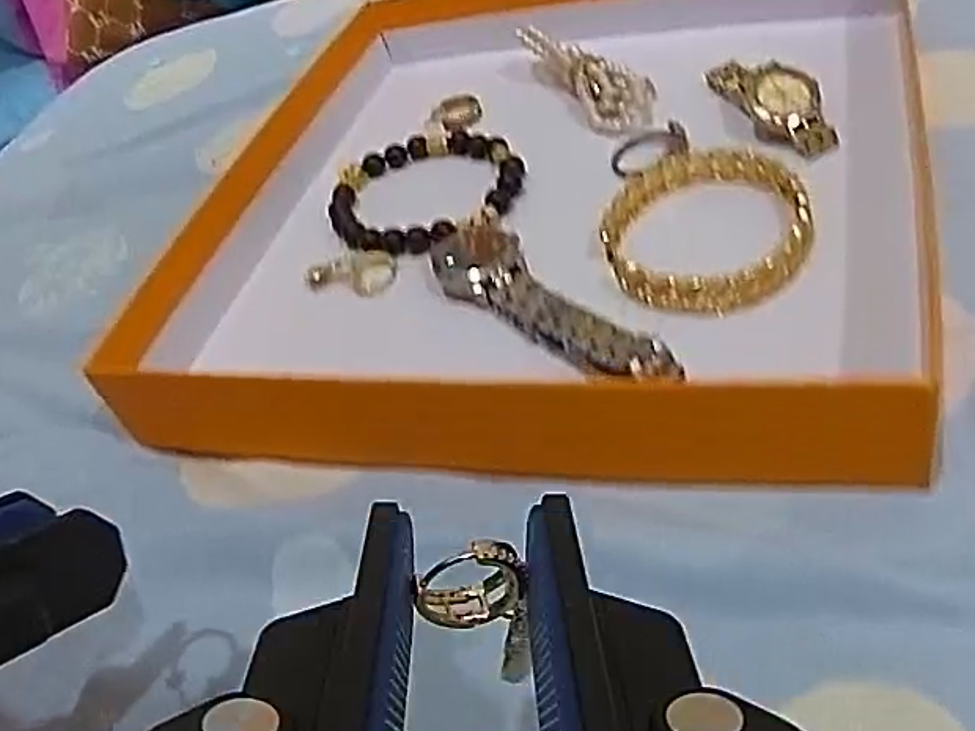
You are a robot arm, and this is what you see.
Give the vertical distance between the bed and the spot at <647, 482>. Its height is 0.0 centimetres.
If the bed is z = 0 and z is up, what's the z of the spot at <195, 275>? Its height is 1.8 centimetres.
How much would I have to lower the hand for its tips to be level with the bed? The drop is 5.7 centimetres.
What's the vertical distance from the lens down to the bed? The camera is at 16.4 centimetres.
